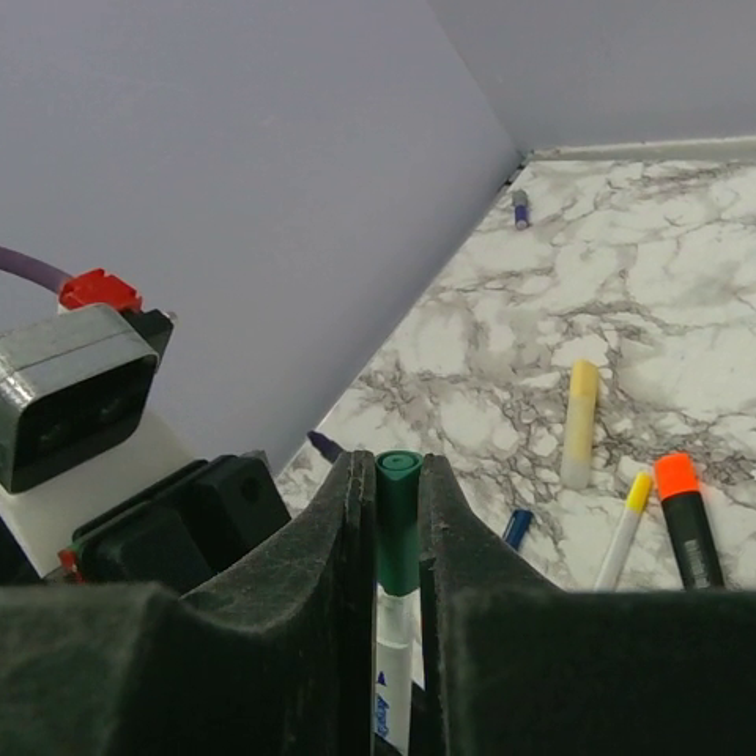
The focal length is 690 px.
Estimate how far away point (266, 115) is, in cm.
72.8
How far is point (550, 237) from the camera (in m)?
0.75
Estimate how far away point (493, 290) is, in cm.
75.5
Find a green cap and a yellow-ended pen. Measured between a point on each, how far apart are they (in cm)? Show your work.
Green cap: pixel (396, 463), depth ≈ 13.6 cm
Yellow-ended pen: pixel (577, 452), depth ≈ 53.3 cm
Difference in the image plane ≈ 13.0 cm
Depth difference = 53.3 − 13.6 = 39.7 cm
Distance = √(difference in the image plane² + depth difference²) = √(13.0² + 39.7²) = 41.8 cm
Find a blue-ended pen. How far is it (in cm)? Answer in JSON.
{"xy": [522, 518], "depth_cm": 53.7}
